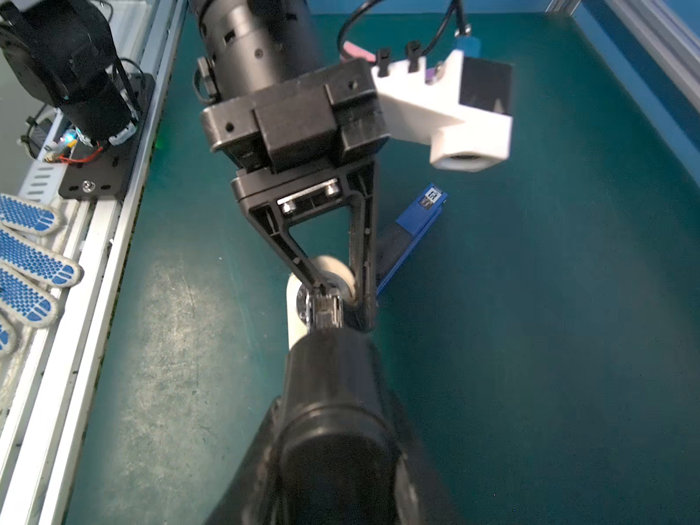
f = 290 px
Input: What's the range from the camera to the spot at (x=33, y=387)? Tell me briefly.
Output: Maybe 0.246 m.
Input: What's the range from the camera to the spot at (x=564, y=53)? Tell me briefly.
Output: Maybe 0.505 m.
Input: What's the range from the camera to the spot at (x=23, y=149)? Tell me briefly.
Output: Maybe 0.326 m.
Input: What's the range from the camera to the spot at (x=413, y=98)? Tell me briefly.
Output: Maybe 0.127 m.
